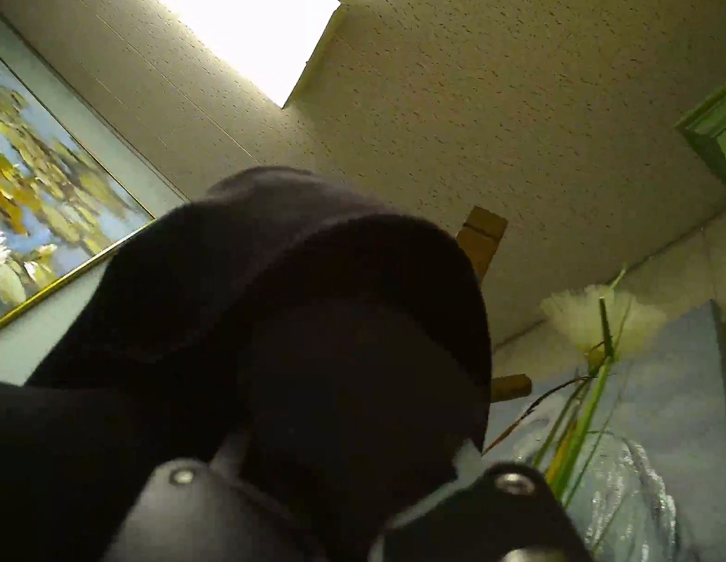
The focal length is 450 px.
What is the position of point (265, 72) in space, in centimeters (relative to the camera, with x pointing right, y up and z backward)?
(-32.2, 69.5, -143.2)

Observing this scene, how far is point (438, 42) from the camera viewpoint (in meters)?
1.18

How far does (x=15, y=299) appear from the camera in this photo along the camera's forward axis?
1.40 m

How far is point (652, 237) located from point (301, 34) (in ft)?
3.88

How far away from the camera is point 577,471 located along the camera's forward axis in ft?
2.58

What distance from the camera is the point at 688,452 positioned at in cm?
62.1

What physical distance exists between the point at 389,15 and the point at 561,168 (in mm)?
643

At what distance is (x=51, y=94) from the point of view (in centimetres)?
182.7

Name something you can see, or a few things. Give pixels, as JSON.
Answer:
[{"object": "jacket", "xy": [277, 322]}]

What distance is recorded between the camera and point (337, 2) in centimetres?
120.2

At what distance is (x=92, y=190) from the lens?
68.29 inches

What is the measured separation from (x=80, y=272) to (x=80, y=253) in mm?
74

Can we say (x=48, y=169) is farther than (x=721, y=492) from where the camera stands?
Yes

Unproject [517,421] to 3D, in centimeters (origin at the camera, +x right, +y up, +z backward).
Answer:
(37.2, -33.8, -107.0)

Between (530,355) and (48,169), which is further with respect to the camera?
(48,169)

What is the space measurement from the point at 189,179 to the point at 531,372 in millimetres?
1586

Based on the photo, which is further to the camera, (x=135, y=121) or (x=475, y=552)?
(x=135, y=121)

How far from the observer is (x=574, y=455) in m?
0.39
